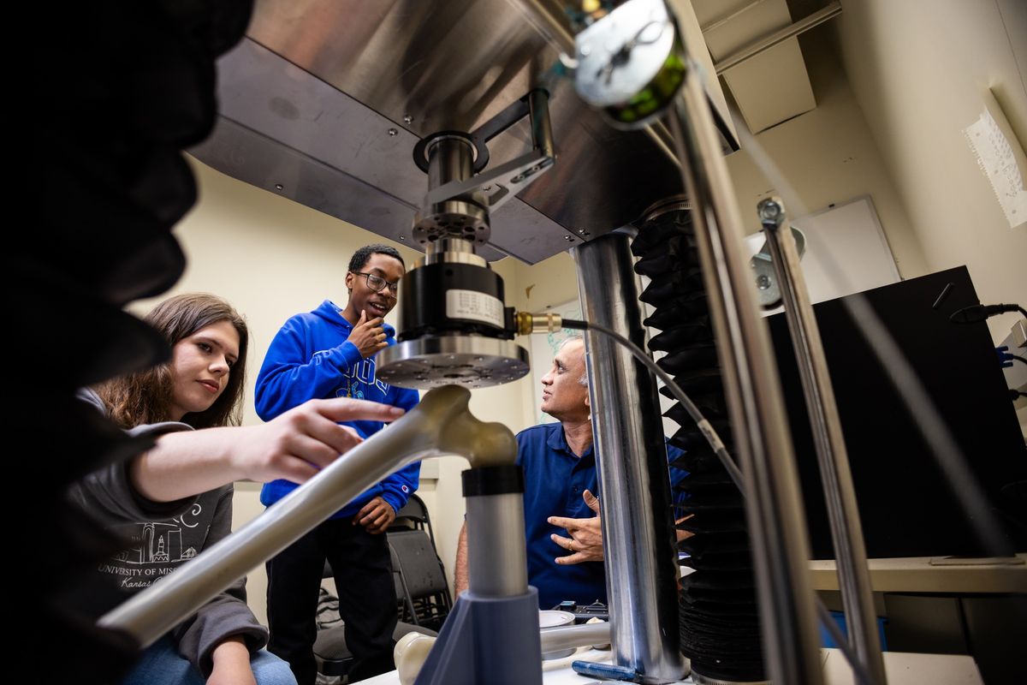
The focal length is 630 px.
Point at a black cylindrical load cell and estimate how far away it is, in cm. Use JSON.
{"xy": [453, 302], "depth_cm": 58.6}
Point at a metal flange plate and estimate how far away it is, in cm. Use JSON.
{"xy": [451, 362], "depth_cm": 59.6}
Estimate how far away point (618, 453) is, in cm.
87.2
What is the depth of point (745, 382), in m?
0.340
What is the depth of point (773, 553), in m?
0.326
